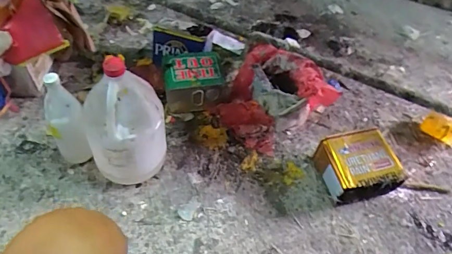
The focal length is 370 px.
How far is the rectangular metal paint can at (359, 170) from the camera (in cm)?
93.8
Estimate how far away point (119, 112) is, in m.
0.735
